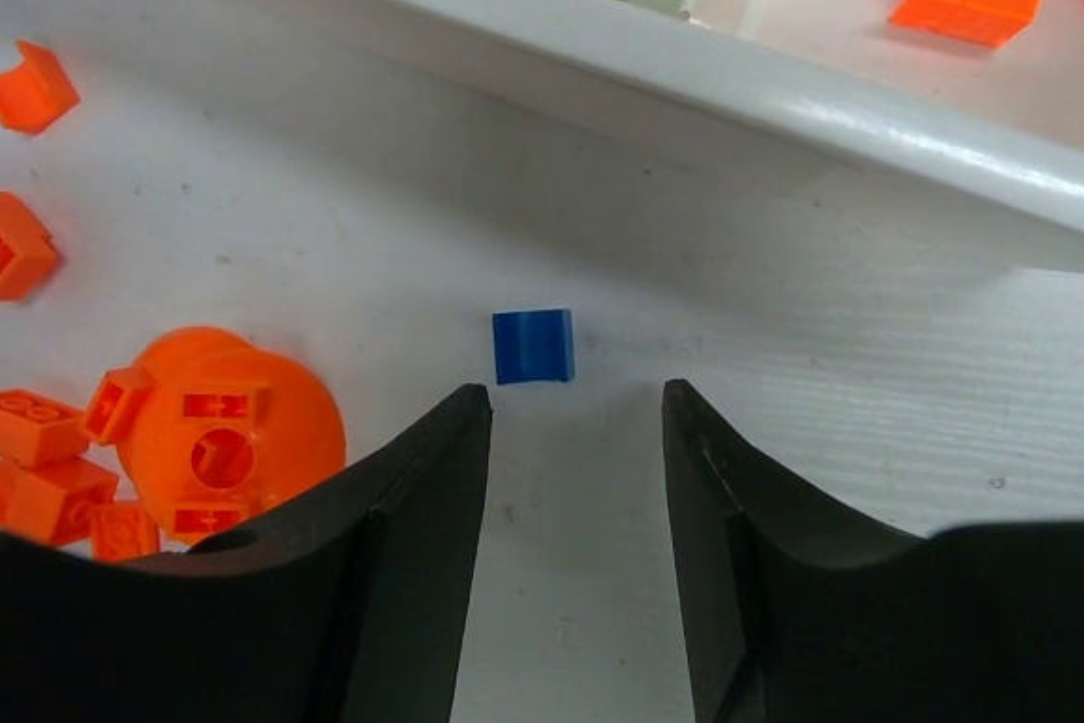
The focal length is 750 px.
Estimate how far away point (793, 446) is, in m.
0.159
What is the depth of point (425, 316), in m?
0.172
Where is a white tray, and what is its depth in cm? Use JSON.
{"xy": [748, 72], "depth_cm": 6.7}
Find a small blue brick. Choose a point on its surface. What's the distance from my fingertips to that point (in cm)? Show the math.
Where the fingertips would meet: at (575, 398), depth ≈ 14.9 cm
Small blue brick: at (534, 346), depth ≈ 16.2 cm
Forward = object depth − fingertip depth = 16.2 − 14.9 = 1.3 cm
Right of the fingertips ≈ -0.9 cm
Down from the fingertips ≈ -1.0 cm
Distance = √(forward² + right² + down²) = √(1.3² + (-0.9)² + (-1.0)²) = 1.9 cm
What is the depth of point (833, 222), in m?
0.157
